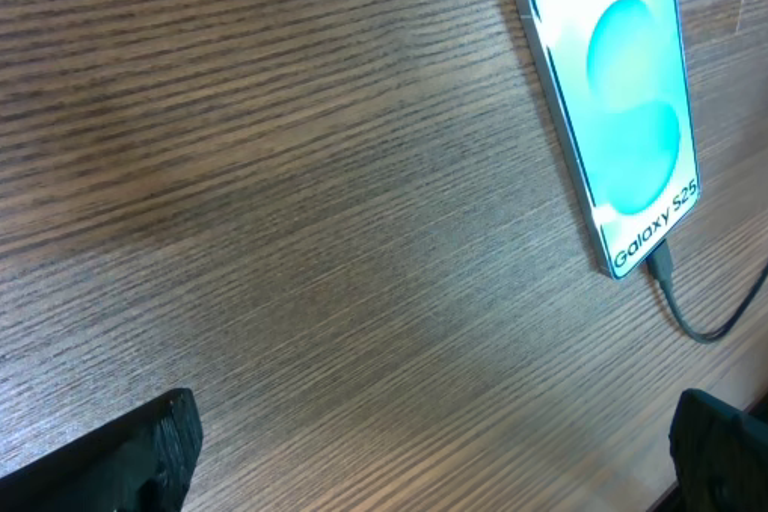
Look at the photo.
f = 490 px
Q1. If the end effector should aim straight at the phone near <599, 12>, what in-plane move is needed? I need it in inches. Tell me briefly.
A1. I'd say 2 inches to the right and 3 inches up.

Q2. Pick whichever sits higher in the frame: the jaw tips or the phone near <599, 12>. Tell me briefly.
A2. The phone near <599, 12> is higher in the frame.

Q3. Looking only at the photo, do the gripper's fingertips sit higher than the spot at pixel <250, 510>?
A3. Yes.

